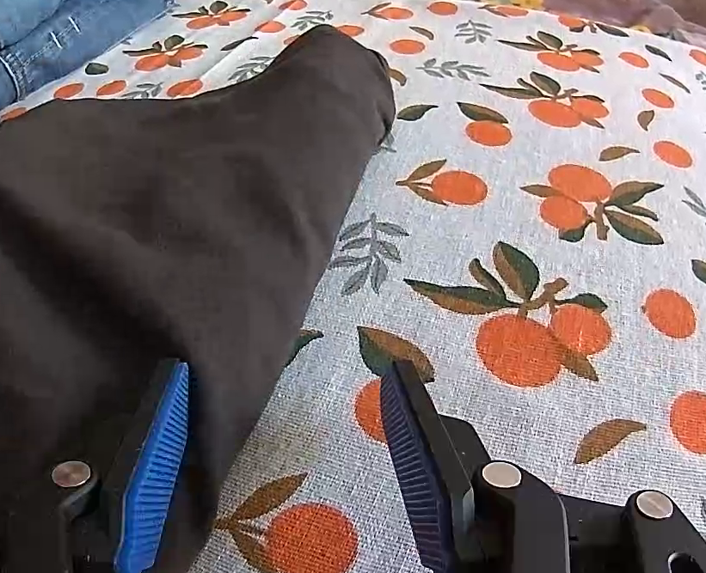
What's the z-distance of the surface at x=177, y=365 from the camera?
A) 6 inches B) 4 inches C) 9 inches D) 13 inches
B)
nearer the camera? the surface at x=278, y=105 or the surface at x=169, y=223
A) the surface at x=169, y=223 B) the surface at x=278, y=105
A)
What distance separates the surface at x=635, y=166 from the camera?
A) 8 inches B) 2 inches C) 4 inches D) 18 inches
A)
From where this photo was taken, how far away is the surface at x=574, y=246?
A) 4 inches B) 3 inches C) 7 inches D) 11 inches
C)
